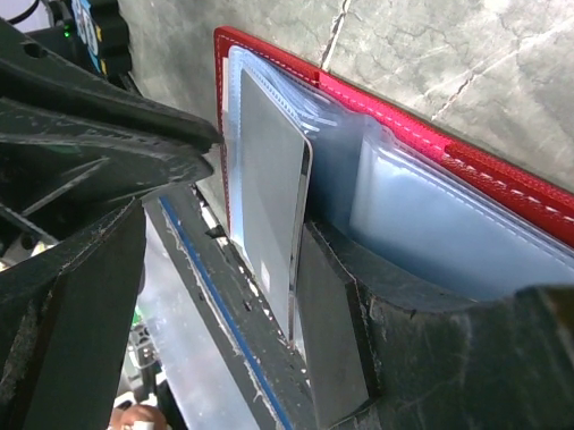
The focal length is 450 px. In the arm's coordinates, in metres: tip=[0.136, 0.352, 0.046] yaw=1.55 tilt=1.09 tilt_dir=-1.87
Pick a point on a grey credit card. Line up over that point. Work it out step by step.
Grey credit card: at (276, 151)
Spot straight below the gripper: (267, 192)
Offset right in the picture ≈ 0.003 m
Offset up in the picture ≈ 0.019 m
Picture right, in the arm's axes = (cos(yaw), sin(yaw)) = (cos(1.55), sin(1.55)) = (0.021, 1.000)
Picture up, in the arm's axes = (-sin(yaw), cos(yaw)) = (-1.000, 0.021)
Move = offset right · picture right + offset up · picture up = 0.003 · (0.021, 1.000) + 0.019 · (-1.000, 0.021) = (-0.019, 0.003) m
New position = tip + move = (0.136, 0.352) + (-0.019, 0.003) = (0.117, 0.355) m
Length of the move = √((-0.019)² + 0.003²) = 0.019 m
Lined up before the move (within 0.02 m)? 0.019 < 0.02, so yes
